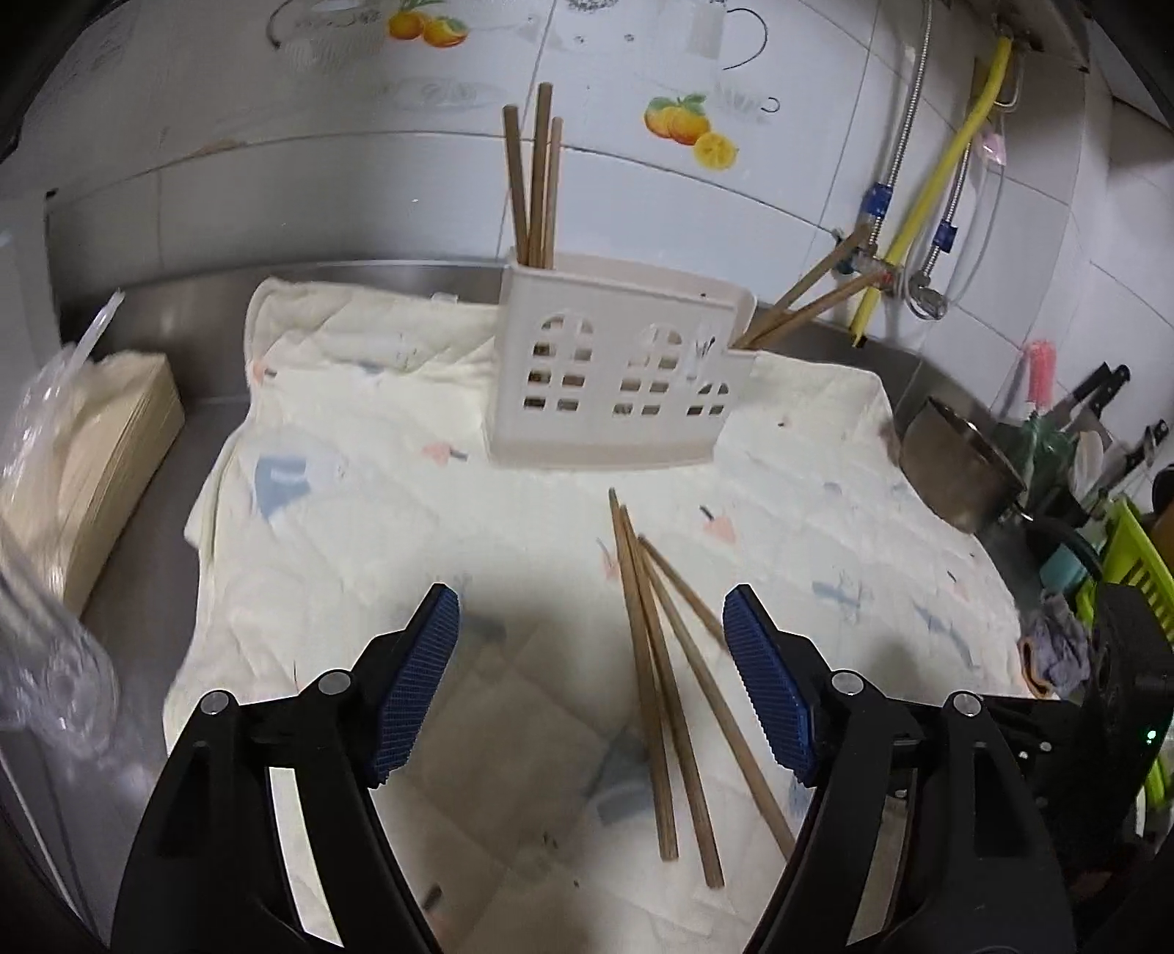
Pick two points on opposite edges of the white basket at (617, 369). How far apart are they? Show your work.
Real span ~ 15.3 cm
Edges: (613, 467), (633, 263)
Apparent span = sqrt((633 - 613)**2 + (467 - 263)**2) = 205 px
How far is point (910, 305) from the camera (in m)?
0.459
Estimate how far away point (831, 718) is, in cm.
6.6
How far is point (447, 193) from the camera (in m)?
0.300
